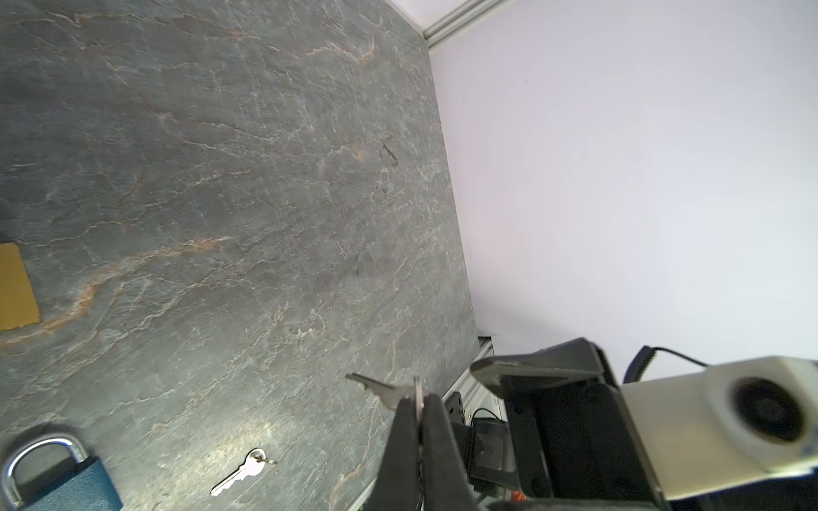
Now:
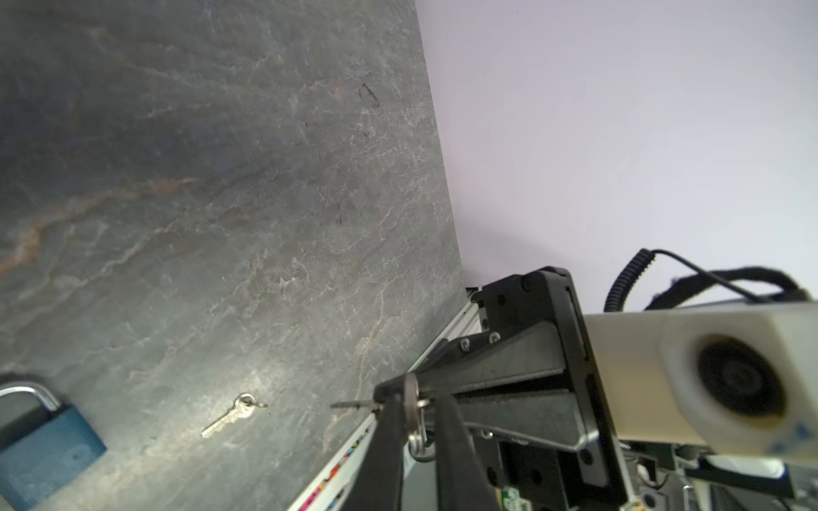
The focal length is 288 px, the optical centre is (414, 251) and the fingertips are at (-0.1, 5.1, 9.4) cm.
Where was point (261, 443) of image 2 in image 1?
[267, 503]
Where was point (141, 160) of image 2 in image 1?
[186, 222]
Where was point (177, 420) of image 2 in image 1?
[189, 476]
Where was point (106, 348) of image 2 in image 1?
[135, 399]
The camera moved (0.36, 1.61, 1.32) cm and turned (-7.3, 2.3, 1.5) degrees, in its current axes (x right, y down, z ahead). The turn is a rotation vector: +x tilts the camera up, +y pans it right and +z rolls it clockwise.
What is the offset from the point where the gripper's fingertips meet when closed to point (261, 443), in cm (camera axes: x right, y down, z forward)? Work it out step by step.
Same point in image 1: (267, 503)
Lens distortion: small, but non-square pixels can throw off triangulation
Depth by eye ≈ 26.8 cm
Right of the camera ≈ -14.2 cm
Down from the camera ≈ 16.7 cm
Offset = (right, down, depth) - fingertips = (-14.2, 16.7, 26.8) - (-0.1, 5.1, 9.4) = (-14.1, 11.6, 17.4) cm
Between the fingers? no
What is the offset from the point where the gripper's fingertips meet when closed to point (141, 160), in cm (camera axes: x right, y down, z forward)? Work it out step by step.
Same point in image 1: (186, 222)
Lens distortion: small, but non-square pixels can throw off triangulation
Depth by eye ≈ 21.4 cm
Right of the camera ≈ -20.3 cm
Down from the camera ≈ -6.4 cm
Offset = (right, down, depth) - fingertips = (-20.3, -6.4, 21.4) - (-0.1, 5.1, 9.4) = (-20.2, -11.5, 12.0) cm
Between the fingers? no
